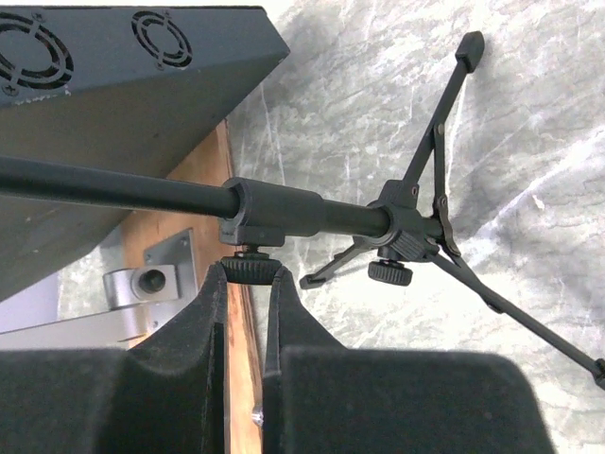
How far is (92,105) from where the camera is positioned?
7.35 inches

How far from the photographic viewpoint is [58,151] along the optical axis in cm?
20.5

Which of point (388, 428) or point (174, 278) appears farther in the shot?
point (174, 278)

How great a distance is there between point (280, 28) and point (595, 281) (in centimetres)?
29.7

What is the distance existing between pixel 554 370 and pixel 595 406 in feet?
0.068

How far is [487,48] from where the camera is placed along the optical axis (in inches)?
9.58

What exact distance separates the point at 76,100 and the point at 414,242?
164mm

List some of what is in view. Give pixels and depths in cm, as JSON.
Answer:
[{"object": "tripod stand", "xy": [289, 216], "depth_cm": 14.7}, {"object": "network switch", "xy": [53, 95], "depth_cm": 15.9}]

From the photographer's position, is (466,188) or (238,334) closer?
(238,334)

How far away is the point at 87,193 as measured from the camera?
0.115m

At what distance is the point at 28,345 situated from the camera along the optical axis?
30.5 centimetres

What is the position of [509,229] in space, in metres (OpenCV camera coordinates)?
(0.113, 0.001, 0.232)

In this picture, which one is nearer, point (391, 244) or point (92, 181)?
point (92, 181)

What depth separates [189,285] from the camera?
0.405m

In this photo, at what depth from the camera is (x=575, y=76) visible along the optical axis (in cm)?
21.5

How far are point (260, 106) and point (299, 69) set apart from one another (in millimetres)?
51

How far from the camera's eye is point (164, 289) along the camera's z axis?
0.399 metres

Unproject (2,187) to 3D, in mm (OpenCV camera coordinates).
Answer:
(-80, -10, 103)
